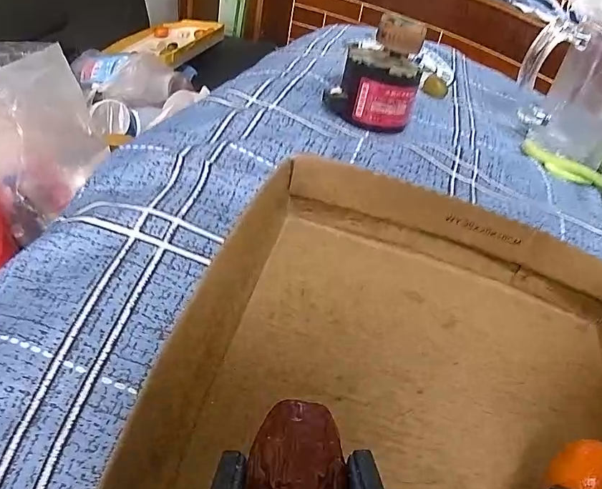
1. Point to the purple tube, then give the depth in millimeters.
This image doesn't seem to have a purple tube in it.
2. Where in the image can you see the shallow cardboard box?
<442, 223>
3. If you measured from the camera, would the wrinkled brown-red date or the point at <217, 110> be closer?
the wrinkled brown-red date
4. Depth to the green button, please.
There isn't a green button in this view.
